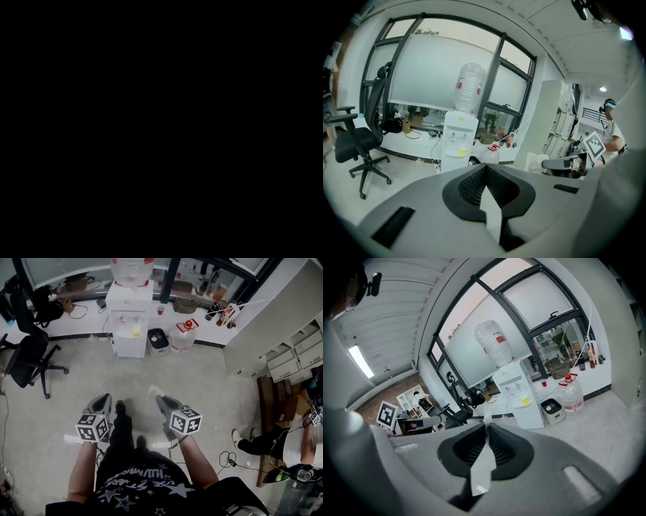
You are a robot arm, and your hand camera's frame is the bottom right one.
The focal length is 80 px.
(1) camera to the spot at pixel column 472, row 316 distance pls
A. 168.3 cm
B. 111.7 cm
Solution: B
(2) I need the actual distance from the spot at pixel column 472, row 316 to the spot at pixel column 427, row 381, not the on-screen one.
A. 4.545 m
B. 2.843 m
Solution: B
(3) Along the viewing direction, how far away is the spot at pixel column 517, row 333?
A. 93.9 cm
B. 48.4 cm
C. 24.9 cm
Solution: A
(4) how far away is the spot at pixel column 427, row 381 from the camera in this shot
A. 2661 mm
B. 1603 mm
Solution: A
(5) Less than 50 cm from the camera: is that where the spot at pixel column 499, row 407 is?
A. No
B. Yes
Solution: A
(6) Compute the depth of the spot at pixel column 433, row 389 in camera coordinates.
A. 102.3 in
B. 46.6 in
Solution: A
